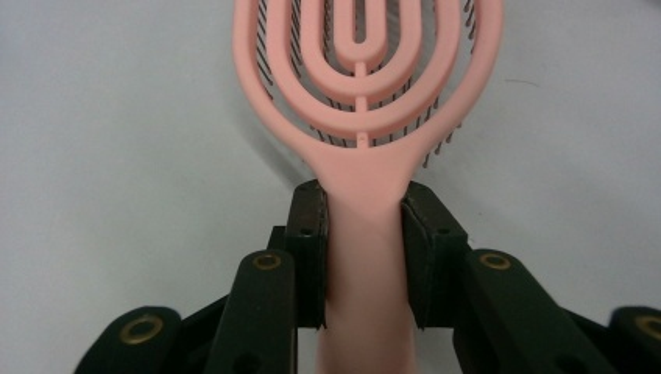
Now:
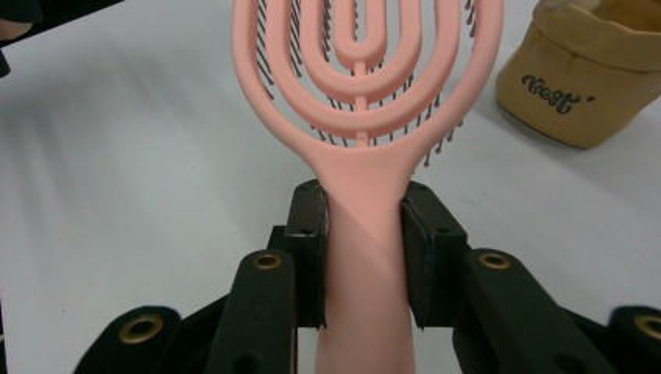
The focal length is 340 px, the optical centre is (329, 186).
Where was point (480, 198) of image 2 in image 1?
[535, 71]
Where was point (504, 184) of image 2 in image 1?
[572, 47]
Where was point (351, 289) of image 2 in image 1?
moved
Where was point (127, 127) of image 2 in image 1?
out of view
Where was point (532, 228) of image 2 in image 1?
[614, 116]
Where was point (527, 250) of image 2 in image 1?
[606, 151]
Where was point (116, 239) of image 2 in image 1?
out of view
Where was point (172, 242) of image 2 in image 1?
[47, 161]
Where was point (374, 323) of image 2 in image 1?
moved
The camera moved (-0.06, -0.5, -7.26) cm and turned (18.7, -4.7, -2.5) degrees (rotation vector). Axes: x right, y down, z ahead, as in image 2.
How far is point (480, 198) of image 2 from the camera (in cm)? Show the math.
In image 1: (535, 71)
Lens distortion: small
Corrected for the turn = (535, 71) rotated by (-18.7, 4.7, 2.5) degrees = (566, 193)
Shift in x = 566 − 480 = 86 px
Pixels from centre = 566 − 329 = 237 px
Depth = (focal length × move right − pixels from centre × move ahead) ÷ shift = (340 × (-0.06) − 237 × (-7.26)) ÷ 86 = (-20.4 − (-1720.62)) ÷ 86 = 1700.22 ÷ 86 = 19.8 cm
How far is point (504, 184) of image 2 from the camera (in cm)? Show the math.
In image 1: (572, 47)
Lens distortion: small
Corrected for the turn = (572, 47) rotated by (-18.7, 4.7, 2.5) degrees = (601, 171)
Shift in x = 601 − 504 = 97 px
Pixels from centre = 601 − 329 = 272 px
Depth = (focal length × move right − pixels from centre × move ahead) ÷ shift = (340 × (-0.06) − 272 × (-7.26)) ÷ 97 = (-20.4 − (-1974.72)) ÷ 97 = 1954.32 ÷ 97 = 20.1 cm
